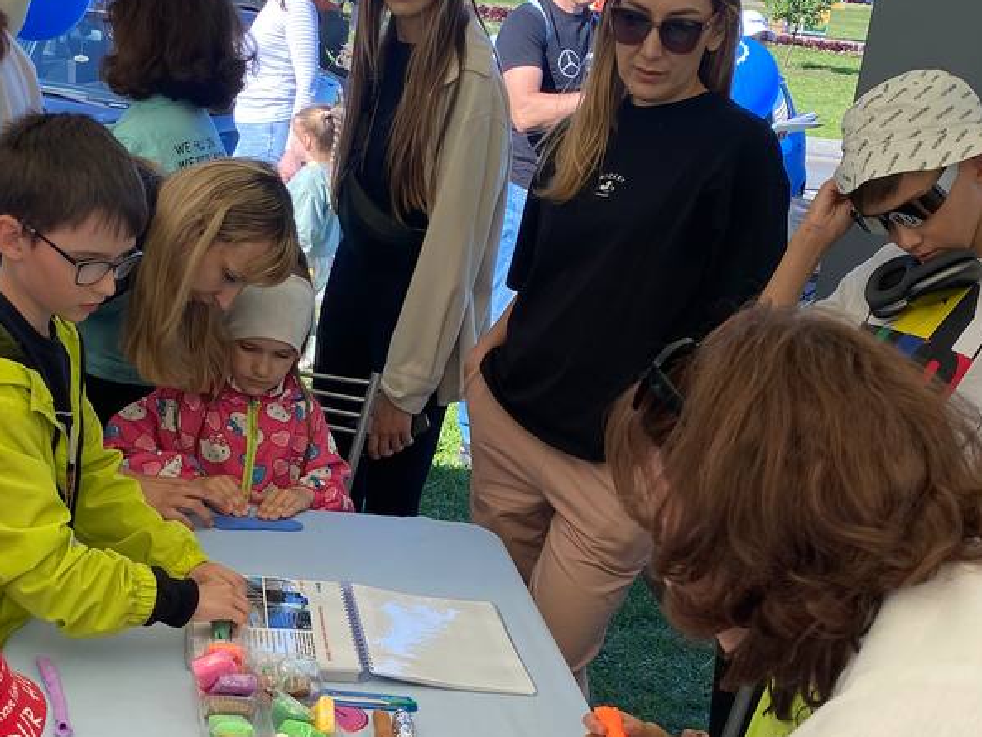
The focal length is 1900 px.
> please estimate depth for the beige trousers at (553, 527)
~3.05 m.
